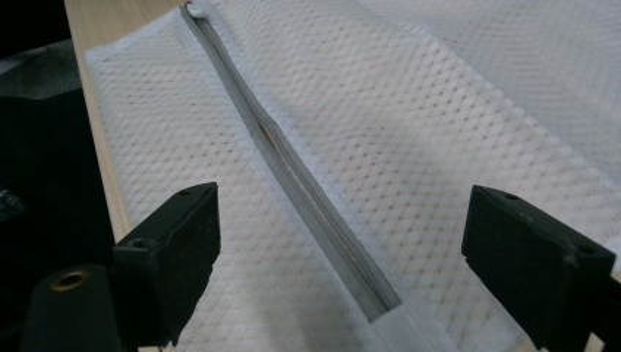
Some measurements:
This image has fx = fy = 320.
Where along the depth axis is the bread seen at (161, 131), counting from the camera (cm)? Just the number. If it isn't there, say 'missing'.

missing

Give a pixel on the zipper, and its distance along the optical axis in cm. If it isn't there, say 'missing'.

(293, 166), 17.0 centimetres

